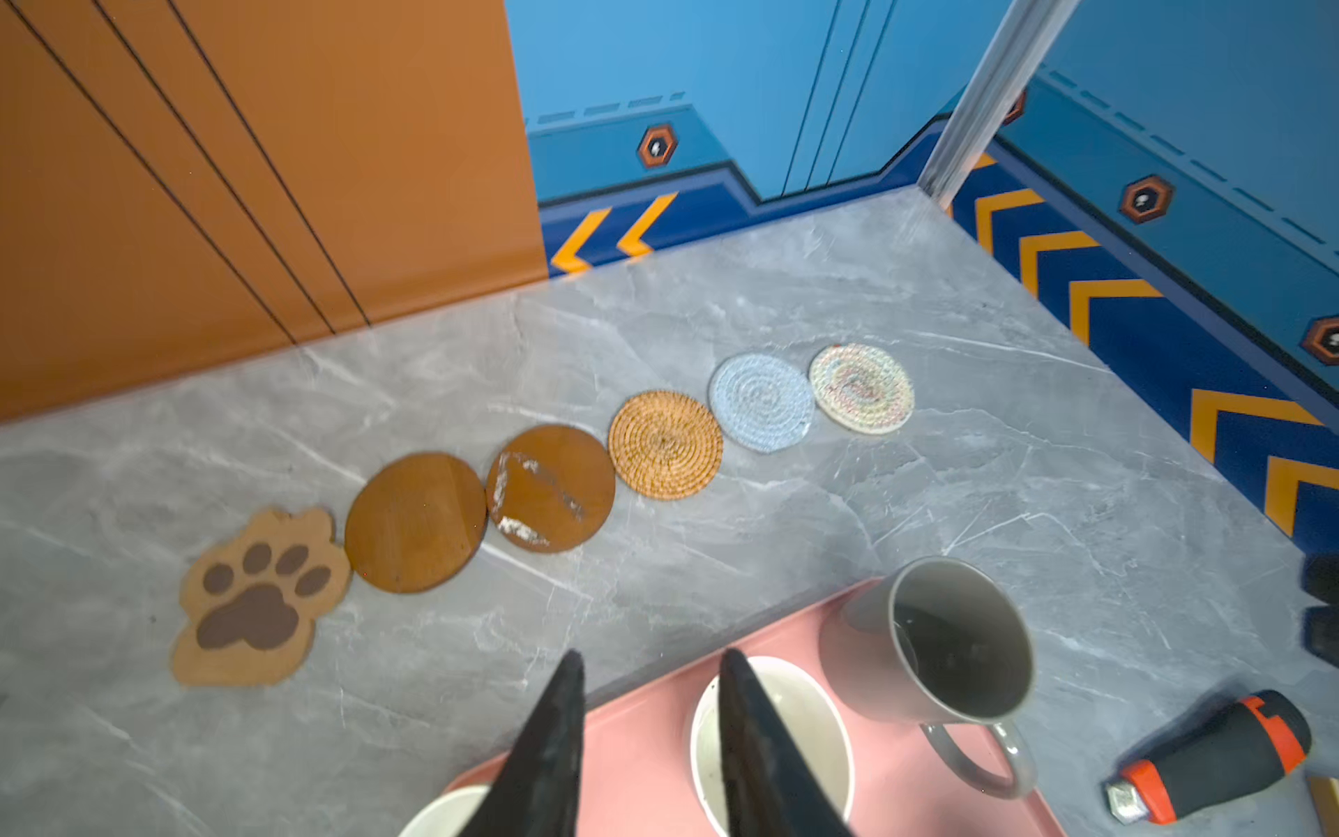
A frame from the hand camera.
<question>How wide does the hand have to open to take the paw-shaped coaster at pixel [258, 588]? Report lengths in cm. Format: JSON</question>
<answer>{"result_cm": 11.7}</answer>
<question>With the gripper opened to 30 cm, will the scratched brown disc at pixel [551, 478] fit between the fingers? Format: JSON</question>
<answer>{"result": true}</answer>
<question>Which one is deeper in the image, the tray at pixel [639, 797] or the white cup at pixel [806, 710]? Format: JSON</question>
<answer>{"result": "tray"}</answer>
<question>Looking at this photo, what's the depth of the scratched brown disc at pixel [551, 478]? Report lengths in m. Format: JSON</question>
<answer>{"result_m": 0.406}</answer>
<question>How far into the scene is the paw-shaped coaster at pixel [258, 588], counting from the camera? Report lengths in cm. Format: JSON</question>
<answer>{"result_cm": 35.3}</answer>
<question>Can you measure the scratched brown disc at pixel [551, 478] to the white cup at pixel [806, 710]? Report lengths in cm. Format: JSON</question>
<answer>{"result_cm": 24.7}</answer>
